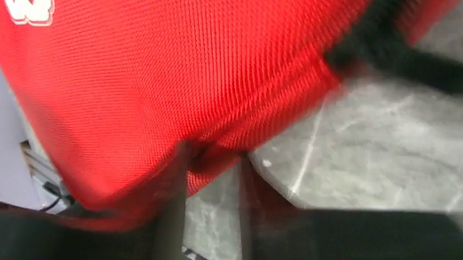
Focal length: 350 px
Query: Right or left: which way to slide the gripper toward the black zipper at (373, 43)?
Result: right
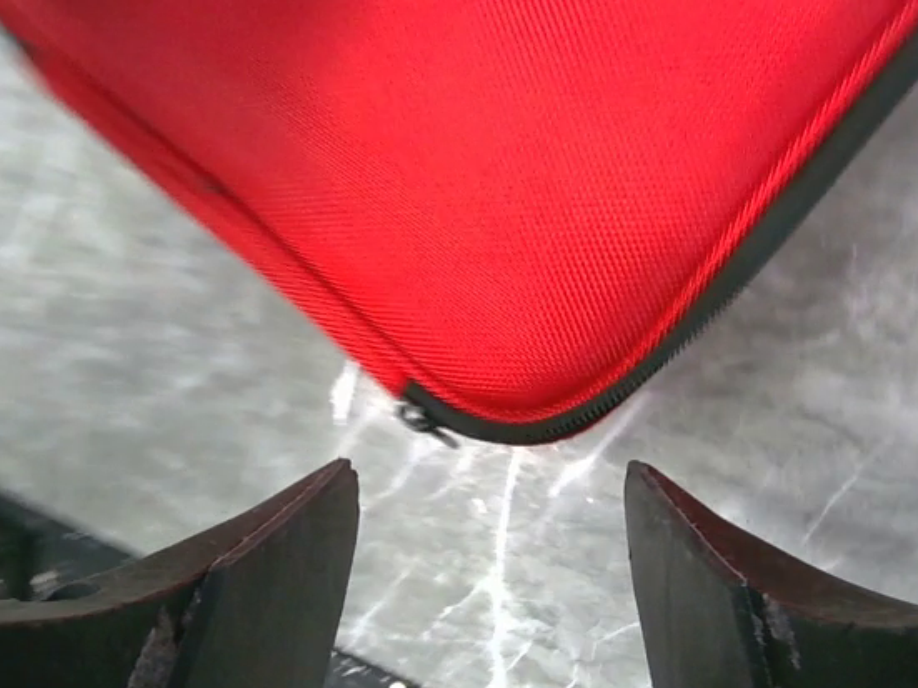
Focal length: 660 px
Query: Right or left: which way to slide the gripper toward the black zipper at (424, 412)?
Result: left
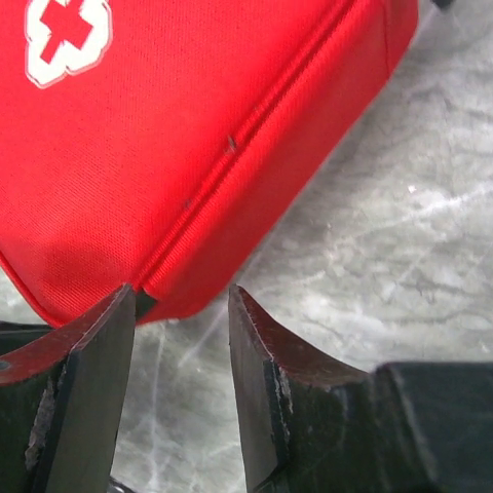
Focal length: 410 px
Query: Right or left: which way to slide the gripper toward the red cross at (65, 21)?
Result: left
